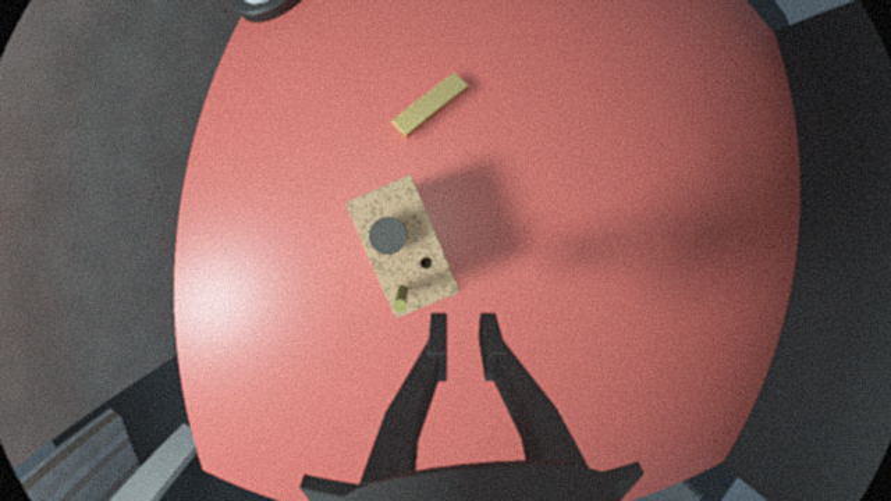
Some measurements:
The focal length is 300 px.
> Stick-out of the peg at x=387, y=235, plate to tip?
approximately 0.5 inches
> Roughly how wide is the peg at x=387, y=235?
approximately 0.9 inches
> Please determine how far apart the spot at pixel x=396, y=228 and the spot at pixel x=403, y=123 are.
approximately 4.1 inches
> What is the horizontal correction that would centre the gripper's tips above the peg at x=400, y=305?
approximately 1.5 inches
